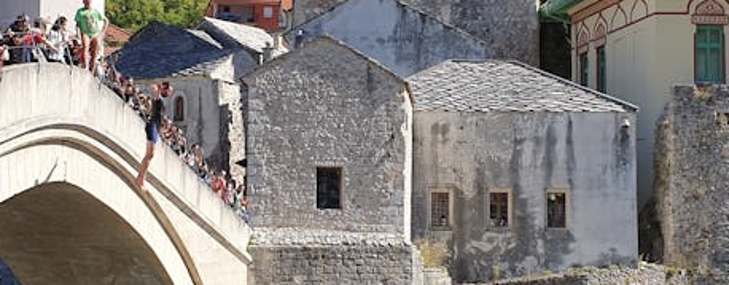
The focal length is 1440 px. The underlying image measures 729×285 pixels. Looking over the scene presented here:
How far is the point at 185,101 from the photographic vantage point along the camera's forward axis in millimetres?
30179

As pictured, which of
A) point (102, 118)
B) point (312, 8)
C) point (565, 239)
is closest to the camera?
point (102, 118)

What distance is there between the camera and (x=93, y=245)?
60.4 ft

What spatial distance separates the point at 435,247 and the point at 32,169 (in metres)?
12.7

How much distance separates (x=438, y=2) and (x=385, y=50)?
585cm

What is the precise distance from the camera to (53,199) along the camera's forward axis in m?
16.4

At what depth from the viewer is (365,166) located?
22.8m

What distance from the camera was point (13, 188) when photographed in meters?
13.5

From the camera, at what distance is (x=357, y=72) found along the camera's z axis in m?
22.9

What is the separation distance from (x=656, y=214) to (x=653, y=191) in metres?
0.52

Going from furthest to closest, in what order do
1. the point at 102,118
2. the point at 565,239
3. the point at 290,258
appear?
the point at 565,239 → the point at 290,258 → the point at 102,118

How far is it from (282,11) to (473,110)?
40421 millimetres

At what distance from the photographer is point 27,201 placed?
16.6 meters

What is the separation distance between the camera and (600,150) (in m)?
26.0

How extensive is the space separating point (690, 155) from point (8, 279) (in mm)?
12582

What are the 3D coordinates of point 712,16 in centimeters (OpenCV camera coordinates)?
(693, -251, 2872)

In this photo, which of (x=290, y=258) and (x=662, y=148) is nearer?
(x=290, y=258)

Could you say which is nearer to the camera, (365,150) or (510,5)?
(365,150)

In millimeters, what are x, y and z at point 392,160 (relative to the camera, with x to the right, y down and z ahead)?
(443, 277, 22929)

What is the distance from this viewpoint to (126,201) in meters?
17.2

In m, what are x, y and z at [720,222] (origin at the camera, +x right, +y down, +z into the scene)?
(6.47, 1.45, 26.28)

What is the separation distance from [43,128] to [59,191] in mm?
1973

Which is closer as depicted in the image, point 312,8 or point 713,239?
point 713,239
